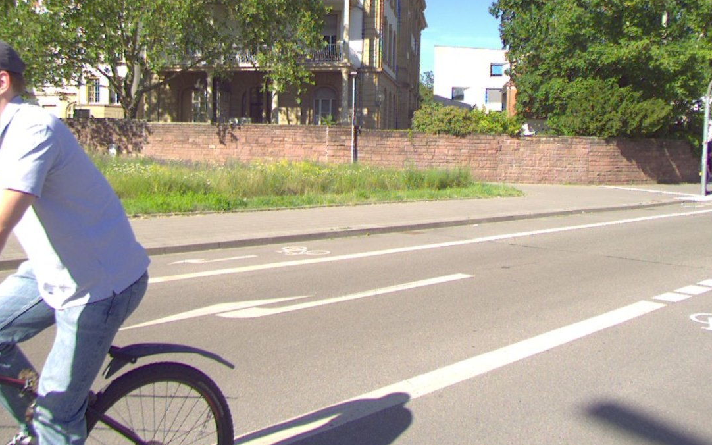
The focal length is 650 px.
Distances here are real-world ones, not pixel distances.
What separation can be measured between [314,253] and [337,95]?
33472mm

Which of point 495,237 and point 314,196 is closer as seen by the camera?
point 495,237

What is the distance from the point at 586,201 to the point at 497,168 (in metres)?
10.3

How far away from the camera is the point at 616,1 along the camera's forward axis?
3270 centimetres

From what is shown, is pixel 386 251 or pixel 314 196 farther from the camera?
pixel 314 196

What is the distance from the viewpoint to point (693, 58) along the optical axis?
32400mm

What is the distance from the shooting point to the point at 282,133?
30.1m

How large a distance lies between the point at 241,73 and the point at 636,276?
37.5m

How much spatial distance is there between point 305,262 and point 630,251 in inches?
221

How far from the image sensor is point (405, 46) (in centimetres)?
5247

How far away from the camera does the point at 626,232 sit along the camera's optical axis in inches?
559

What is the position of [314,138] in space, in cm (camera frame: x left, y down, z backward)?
(198, -373, -3000)

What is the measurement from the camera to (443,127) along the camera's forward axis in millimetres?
30289

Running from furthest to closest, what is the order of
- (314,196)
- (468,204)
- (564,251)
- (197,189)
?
(468,204) → (314,196) → (197,189) → (564,251)

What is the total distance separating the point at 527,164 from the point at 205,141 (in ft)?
50.1

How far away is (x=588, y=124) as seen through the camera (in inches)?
1290

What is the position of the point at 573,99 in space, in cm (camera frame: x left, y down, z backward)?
(-1084, -598, -3369)

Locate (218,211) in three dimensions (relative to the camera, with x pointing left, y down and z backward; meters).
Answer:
(2.95, -0.21, -13.76)

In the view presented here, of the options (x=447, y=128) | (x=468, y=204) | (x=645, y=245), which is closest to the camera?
(x=645, y=245)

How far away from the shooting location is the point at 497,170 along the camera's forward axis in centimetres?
3122

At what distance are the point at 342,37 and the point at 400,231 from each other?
3095 cm

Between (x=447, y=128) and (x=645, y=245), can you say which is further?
(x=447, y=128)

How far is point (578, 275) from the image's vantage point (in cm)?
885
